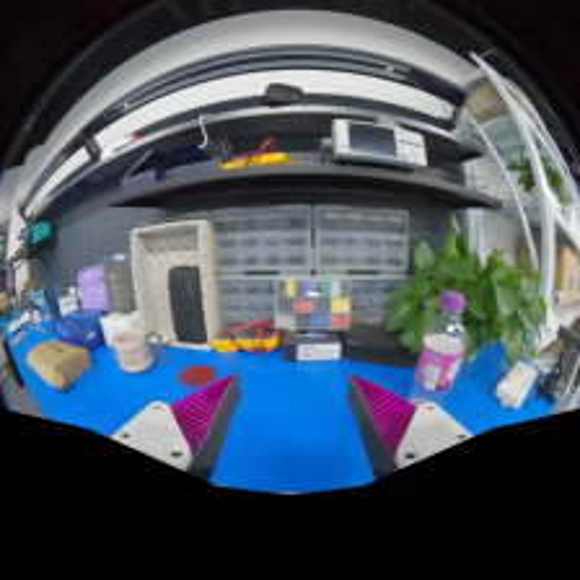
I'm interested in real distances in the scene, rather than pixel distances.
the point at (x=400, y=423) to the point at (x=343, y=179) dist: 572 mm
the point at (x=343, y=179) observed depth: 530 mm
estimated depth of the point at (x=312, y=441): 313 mm
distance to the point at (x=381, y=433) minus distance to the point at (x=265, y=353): -541 mm
